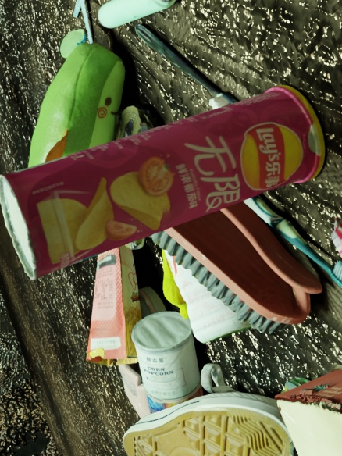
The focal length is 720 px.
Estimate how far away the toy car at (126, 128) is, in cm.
76.0
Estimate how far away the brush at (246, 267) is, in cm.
56.4
